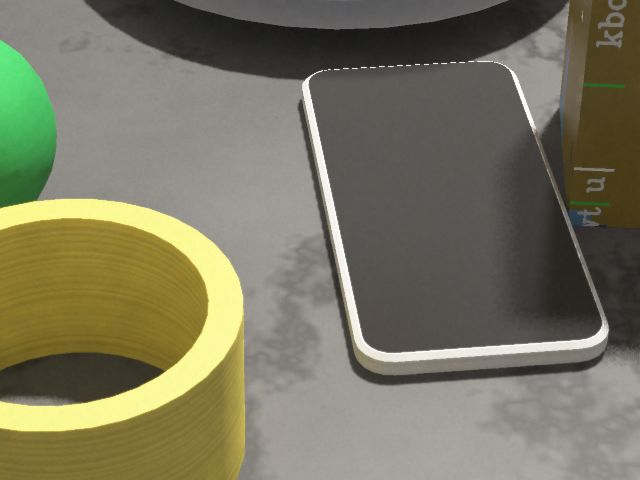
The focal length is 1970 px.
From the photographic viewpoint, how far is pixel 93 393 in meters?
0.551

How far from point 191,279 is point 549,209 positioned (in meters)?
0.135

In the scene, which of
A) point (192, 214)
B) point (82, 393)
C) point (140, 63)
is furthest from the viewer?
point (140, 63)

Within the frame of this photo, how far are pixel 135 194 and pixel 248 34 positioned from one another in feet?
0.338

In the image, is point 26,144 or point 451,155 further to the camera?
point 451,155

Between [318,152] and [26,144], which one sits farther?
[318,152]

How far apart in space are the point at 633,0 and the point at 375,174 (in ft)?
0.341

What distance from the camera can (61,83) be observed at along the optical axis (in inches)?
26.64

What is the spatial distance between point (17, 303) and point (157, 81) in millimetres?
151

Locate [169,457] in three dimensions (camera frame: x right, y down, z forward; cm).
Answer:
(-3.7, 5.4, 48.8)

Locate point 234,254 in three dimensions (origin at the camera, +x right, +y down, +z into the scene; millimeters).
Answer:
(-26, 4, 602)

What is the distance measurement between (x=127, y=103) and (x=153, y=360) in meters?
0.136

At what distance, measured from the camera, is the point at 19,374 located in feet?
1.827

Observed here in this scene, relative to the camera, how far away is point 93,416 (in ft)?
1.551

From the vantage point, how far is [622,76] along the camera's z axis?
1.903 feet

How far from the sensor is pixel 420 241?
1.950 feet

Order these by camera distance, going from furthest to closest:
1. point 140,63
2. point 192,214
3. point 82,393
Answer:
point 140,63 → point 192,214 → point 82,393

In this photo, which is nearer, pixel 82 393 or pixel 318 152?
pixel 82 393

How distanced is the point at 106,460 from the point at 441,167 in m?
0.189

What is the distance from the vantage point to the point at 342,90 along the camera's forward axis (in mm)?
660

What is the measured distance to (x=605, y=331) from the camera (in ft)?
1.849

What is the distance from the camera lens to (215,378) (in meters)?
0.490

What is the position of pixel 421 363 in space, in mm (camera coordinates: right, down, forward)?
(29, 35, 555)
